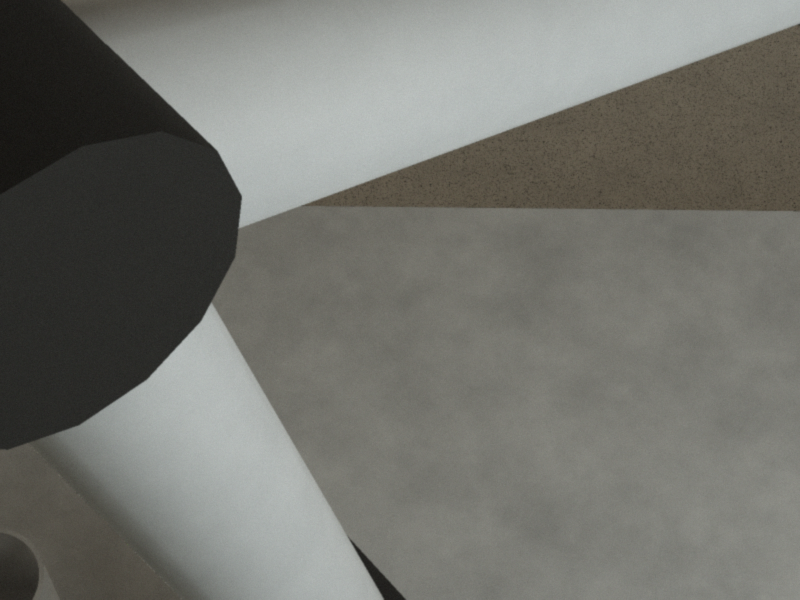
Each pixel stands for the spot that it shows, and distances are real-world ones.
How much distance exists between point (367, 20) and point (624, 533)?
667mm

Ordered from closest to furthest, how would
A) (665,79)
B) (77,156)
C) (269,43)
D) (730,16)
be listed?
1. (77,156)
2. (269,43)
3. (730,16)
4. (665,79)

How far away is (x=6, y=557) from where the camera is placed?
3.256 ft

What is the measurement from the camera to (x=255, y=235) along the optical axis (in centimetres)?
122.0

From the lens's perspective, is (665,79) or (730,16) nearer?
(730,16)

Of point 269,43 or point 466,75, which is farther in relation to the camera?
point 466,75

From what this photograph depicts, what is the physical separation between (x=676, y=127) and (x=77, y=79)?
70.89 inches

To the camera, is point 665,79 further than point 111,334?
Yes

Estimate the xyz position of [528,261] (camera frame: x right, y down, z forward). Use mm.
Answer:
(104, -31, 1203)

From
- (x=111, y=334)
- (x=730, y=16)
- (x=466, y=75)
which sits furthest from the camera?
(x=730, y=16)

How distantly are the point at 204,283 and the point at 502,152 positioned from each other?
1676 mm

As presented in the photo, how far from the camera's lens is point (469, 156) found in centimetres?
206.6

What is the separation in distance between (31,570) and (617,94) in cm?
135.0

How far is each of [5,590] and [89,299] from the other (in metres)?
0.702

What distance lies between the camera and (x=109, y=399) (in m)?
0.423

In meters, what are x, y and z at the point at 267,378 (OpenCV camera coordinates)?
(-0.101, 0.060, 1.138)

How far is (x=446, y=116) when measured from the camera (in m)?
0.499

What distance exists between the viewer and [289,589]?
64.5 centimetres

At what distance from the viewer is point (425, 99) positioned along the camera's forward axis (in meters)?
0.487

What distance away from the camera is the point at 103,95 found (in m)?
0.366

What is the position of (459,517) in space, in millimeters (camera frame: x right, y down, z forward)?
(43, 156, 1069)

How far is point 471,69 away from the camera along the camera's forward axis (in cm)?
50.0

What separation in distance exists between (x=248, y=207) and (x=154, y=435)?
89 millimetres
